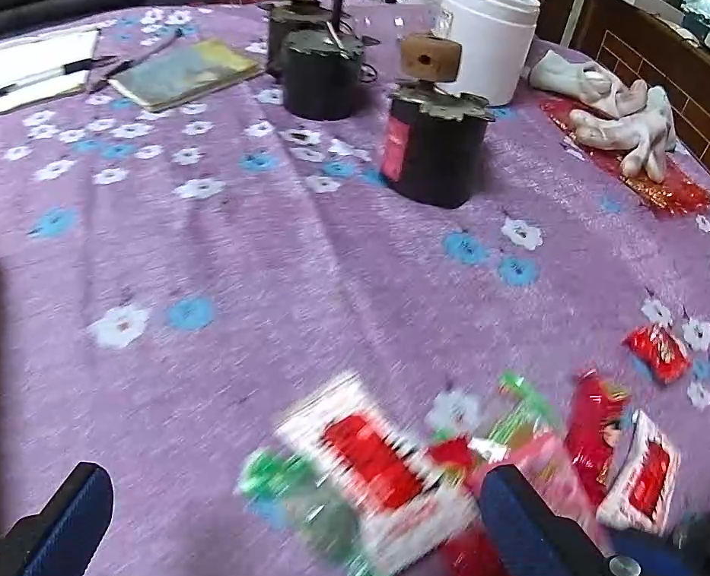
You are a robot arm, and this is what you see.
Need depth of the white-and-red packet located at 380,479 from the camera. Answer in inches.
5.8
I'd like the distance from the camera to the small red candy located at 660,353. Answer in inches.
8.5
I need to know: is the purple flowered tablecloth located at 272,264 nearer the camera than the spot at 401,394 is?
No.
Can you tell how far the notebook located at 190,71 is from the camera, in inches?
13.4
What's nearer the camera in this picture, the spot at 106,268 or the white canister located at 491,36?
spot at 106,268
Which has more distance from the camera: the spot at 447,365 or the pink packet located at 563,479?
spot at 447,365
